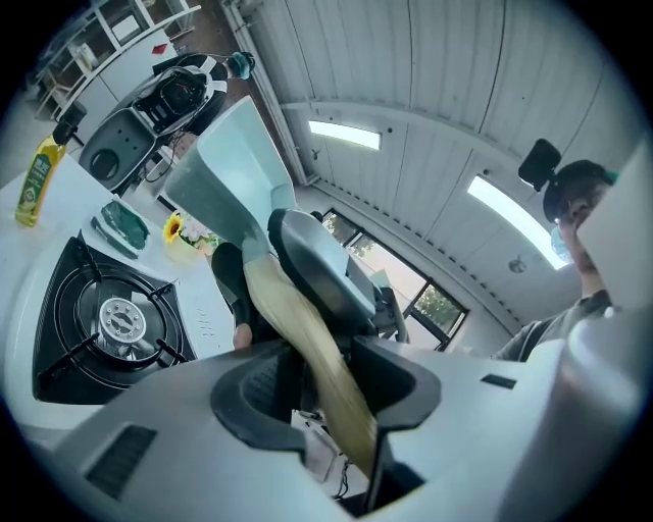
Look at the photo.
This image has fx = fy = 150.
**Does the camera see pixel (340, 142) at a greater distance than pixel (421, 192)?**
yes

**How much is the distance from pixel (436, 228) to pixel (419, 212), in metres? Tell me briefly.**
Looks like 0.39 m.

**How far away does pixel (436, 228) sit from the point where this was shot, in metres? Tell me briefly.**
2.23 m, roughly.

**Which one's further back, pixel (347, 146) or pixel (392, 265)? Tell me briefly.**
Farther: pixel (392, 265)

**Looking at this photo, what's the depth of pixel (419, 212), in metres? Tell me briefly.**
The depth is 2.28 m.

